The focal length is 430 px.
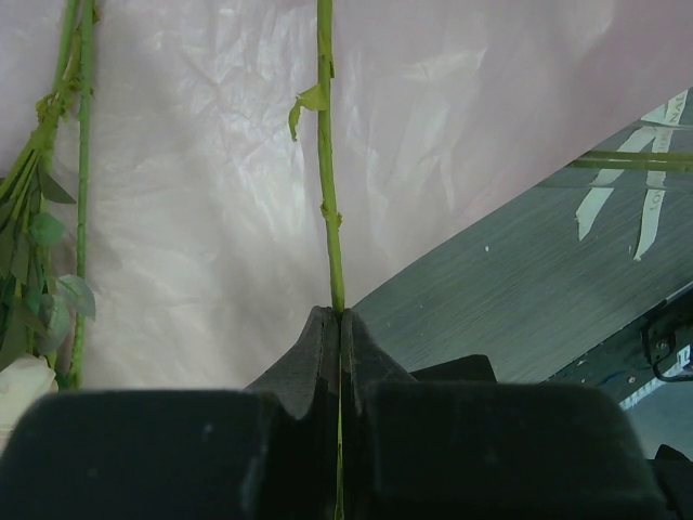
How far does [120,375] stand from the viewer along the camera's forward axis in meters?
0.314

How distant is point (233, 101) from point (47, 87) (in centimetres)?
10.5

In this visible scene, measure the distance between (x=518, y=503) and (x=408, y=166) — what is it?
0.297 metres

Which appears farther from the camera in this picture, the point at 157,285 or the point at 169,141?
the point at 157,285

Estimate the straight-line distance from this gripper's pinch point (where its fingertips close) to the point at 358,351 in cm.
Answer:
5.0

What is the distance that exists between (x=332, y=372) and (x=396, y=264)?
25.9 centimetres

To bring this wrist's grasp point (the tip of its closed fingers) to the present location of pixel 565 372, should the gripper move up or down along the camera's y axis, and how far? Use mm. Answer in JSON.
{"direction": "down", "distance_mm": 107}

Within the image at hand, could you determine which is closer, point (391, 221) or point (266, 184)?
point (266, 184)

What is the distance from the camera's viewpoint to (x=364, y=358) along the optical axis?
95mm

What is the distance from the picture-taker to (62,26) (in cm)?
23.7

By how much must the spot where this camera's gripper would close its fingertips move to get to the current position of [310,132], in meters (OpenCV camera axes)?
(-0.023, -0.110, 0.152)

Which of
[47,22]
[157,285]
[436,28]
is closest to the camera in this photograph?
[47,22]

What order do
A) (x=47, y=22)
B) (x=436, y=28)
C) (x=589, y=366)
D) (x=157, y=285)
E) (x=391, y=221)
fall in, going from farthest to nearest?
(x=589, y=366)
(x=391, y=221)
(x=157, y=285)
(x=436, y=28)
(x=47, y=22)

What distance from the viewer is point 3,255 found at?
0.233 m

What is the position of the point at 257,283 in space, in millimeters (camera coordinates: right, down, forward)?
(-69, 16, 327)

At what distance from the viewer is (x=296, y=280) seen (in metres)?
0.336

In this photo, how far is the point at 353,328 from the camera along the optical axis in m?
0.117

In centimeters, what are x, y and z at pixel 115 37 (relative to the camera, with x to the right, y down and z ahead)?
(-13.7, -13.3, 24.8)

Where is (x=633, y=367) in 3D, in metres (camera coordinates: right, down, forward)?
(0.355, 0.131, 0.521)

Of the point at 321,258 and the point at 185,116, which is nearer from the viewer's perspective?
the point at 185,116

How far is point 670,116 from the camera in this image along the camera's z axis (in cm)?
41.3

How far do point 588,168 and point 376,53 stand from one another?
0.248m

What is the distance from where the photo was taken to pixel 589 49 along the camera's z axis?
25.8cm

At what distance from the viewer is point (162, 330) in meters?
0.314

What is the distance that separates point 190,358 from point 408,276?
0.191 m

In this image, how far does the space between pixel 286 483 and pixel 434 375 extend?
0.186m

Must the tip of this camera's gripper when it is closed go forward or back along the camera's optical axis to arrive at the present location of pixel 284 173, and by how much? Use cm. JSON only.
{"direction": "forward", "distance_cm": 15.7}
